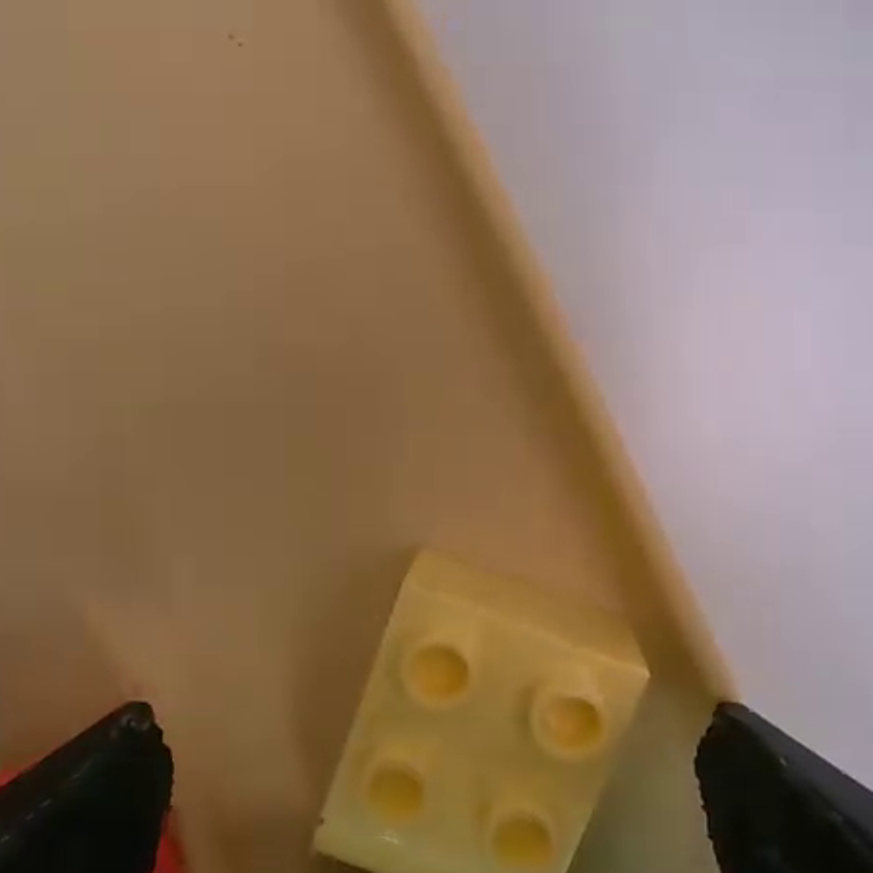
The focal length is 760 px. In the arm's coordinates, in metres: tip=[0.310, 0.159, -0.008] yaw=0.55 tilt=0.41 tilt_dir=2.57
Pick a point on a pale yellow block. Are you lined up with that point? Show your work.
Pale yellow block: at (477, 755)
Where the gripper would land: (428, 746)
Gap right in the picture ≈ 0.006 m
Gap up in the picture ≈ 0.000 m
Picture right, in the arm's axes = (cos(yaw), sin(yaw)) = (cos(0.55), sin(0.55)) = (0.853, 0.523)
Picture up, in the arm's axes = (-sin(yaw), cos(yaw)) = (-0.523, 0.853)
Move = gap right × picture right + gap up × picture up = 0.006 × (0.853, 0.523) + 0.000 × (-0.523, 0.853) = (0.005, 0.003) m
Goal = tip + move = (0.310, 0.159) + (0.005, 0.003) = (0.315, 0.162) m
Length of the move = √(0.005² + 0.003²) = 0.006 m
Lined up (within 0.02 m)? 0.006 < 0.02, so yes
